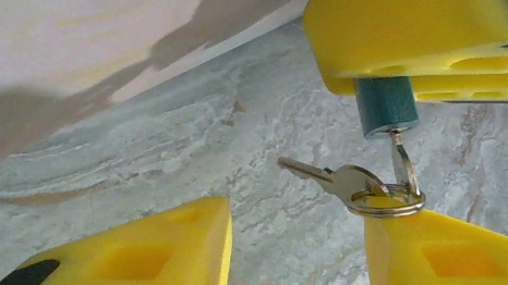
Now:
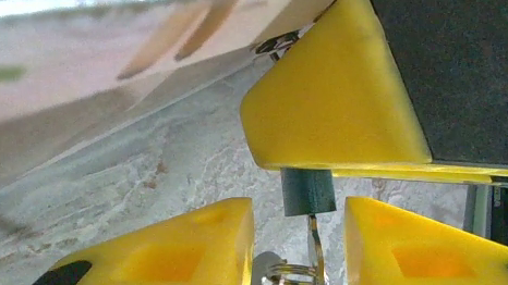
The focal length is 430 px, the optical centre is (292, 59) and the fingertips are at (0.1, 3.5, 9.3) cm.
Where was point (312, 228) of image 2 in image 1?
[396, 143]
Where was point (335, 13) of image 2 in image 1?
out of view
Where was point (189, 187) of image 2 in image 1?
[267, 126]
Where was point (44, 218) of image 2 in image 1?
[129, 150]
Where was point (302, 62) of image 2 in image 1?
out of view
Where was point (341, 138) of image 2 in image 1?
[416, 28]
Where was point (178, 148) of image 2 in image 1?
[252, 88]
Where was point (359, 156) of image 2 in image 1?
[437, 45]
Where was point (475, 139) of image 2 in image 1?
out of view
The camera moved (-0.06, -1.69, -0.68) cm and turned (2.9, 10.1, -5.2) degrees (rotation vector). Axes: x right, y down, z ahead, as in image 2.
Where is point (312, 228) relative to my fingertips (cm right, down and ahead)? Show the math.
In image 1: (396, 143)
Lens distortion: small
Corrected for the turn = (396, 143) rotated by (-2.9, -10.1, 5.2) degrees = (310, 169)
Disparity in y = 169 - 228 = -59 px
Pixels from centre = 169 - 59 = 110 px
Depth = (focal length × move down - pixels from centre × move ahead) / disparity = (430 × (-1.69) - 110 × (-0.68)) / (-59) = (-726.7 - (-74.8)) / (-59) = -651.9 / (-59) = 11.0 cm
Right of the camera = (x - centre x) × depth / focal length = (312 - 292) × 11.0 / 430 = 0.5 cm
Down from the camera = (y - centre y) × depth / focal length = (228 - 59) × 11.0 / 430 = 4.3 cm
From the fingertips = (right, down, depth) - fingertips = (0.5, 4.3, 11.0) - (0.1, 3.5, 9.3) = (0.4, 0.8, 1.7) cm
Between the fingers? maybe
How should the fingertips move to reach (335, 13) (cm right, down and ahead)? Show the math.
In image 1: out of view, so can't triangulate
Depth ≈ 8.8 cm
Right of the camera = (x - centre x) × depth / focal length = (335 - 292) × 8.8 / 430 = 0.9 cm
Down from the camera = (y - centre y) × depth / focal length = (13 - 59) × 8.8 / 430 = -0.9 cm
From the fingertips = (right, down, depth) - fingertips = (0.9, -0.9, 8.8) - (0.1, 3.5, 9.3) = (0.8, -4.4, -0.5) cm
Between the fingers? no
